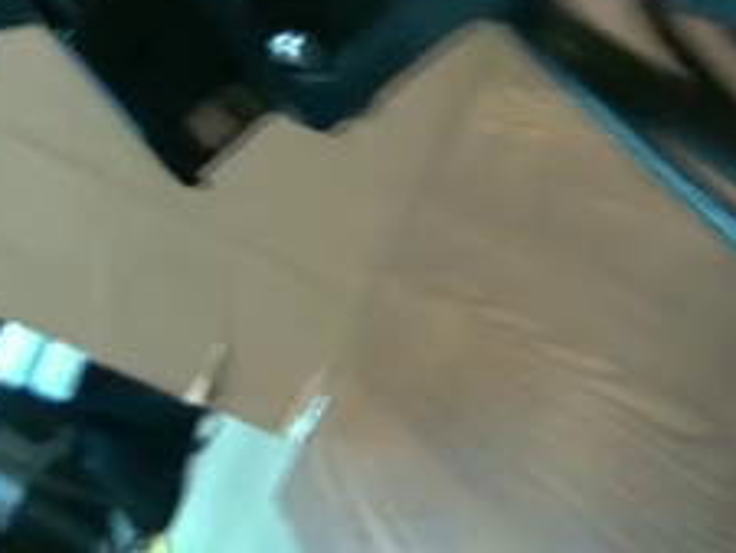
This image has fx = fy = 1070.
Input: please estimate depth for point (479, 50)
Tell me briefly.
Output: It's about 98.9cm away.
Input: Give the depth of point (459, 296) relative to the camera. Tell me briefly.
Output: I'd say 84.9cm.
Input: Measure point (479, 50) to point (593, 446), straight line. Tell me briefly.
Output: Roughly 46.3cm in a straight line.
